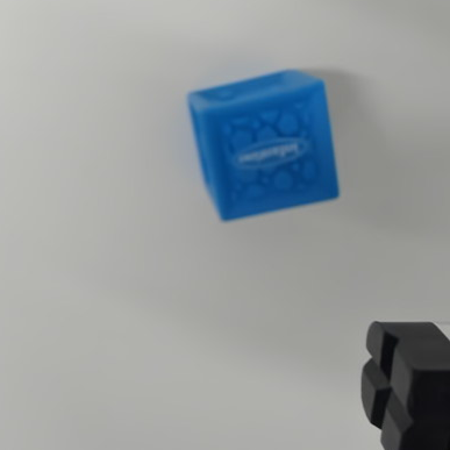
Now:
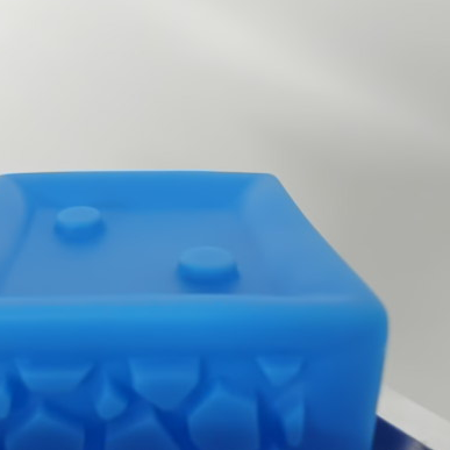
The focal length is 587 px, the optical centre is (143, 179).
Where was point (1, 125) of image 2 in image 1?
[40, 128]
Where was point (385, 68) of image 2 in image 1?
[338, 22]
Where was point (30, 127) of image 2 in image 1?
[64, 125]
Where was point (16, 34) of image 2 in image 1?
[40, 53]
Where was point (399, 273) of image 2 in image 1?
[386, 188]
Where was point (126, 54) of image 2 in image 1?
[128, 52]
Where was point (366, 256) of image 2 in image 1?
[356, 179]
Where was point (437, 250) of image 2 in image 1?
[413, 163]
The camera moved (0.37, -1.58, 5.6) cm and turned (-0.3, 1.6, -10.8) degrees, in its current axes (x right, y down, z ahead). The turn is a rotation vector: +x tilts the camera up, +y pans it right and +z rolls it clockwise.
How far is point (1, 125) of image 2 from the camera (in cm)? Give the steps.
Same point in image 1: (40, 128)
Lens distortion: small
Corrected for the turn = (40, 128) rotated by (0.3, -1.6, 10.8) degrees = (35, 105)
Disparity in x = 35 - 1 = 34 px
Pixels from centre = 35 - 143 = -108 px
Depth = (focal length · move right - pixels from centre · move ahead) / disparity = (587 · 0.37 - (-108) · 5.6) / 34 = (217.19 - (-604.8)) / 34 = 821.99 / 34 = 24.2 cm
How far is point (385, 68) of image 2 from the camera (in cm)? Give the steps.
Same point in image 1: (338, 22)
Lens distortion: small
Corrected for the turn = (338, 22) rotated by (0.3, -1.6, 10.8) degrees = (346, 58)
Disparity in x = 346 - 385 = -39 px
Pixels from centre = 346 - 143 = 203 px
Depth = (focal length · move right - pixels from centre · move ahead) / disparity = (587 · 0.37 - 203 · 5.6) / (-39) = (217.19 - 1136.8) / (-39) = -919.61 / (-39) = 23.6 cm
